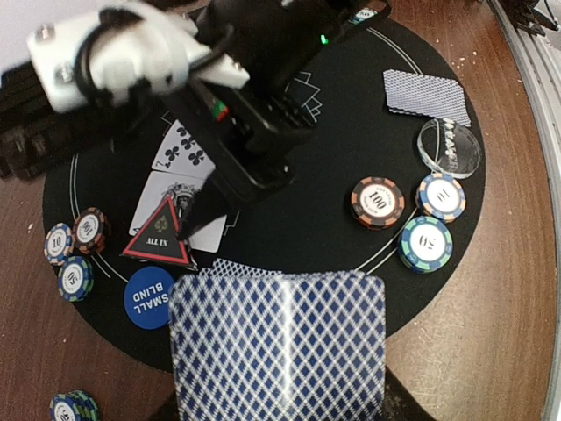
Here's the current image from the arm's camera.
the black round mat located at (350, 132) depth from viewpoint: 24.4 centimeters
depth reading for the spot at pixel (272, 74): 11.7 centimeters
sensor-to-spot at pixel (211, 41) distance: 10.3 centimeters
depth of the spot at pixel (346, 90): 26.4 centimeters
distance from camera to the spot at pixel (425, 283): 19.2 centimeters
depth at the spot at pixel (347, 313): 6.3 centimeters
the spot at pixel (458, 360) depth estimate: 17.0 centimeters
